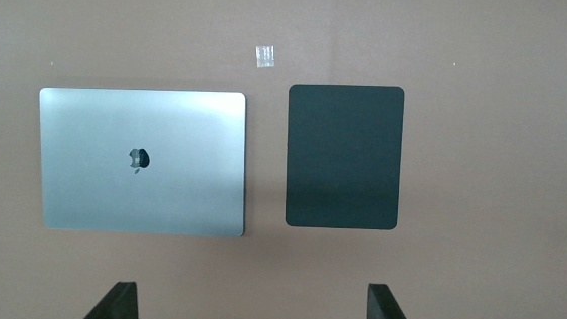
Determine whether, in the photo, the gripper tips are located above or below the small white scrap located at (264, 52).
below
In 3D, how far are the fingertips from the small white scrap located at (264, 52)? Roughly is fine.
17 inches
